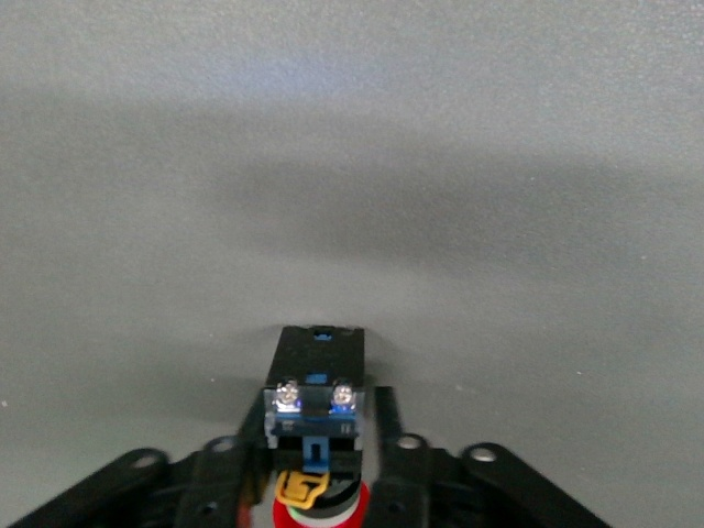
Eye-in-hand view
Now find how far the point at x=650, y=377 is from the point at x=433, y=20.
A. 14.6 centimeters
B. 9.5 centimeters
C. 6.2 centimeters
A
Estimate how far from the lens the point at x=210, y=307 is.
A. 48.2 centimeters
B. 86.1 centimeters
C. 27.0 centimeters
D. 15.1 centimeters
D
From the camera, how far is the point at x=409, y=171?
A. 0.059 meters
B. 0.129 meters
B
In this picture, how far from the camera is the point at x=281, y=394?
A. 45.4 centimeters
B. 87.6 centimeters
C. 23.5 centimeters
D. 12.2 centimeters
D
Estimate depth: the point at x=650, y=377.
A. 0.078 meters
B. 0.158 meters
B
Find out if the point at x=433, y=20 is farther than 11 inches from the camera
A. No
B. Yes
A
